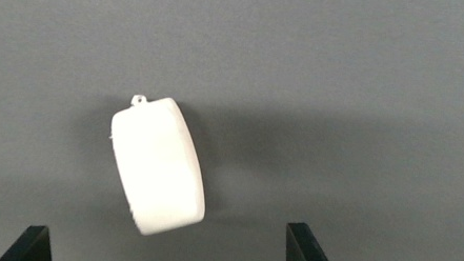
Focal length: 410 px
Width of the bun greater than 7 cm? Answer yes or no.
No.
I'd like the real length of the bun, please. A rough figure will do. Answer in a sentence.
In the real world, the longest dimension of the bun is about 7 cm.
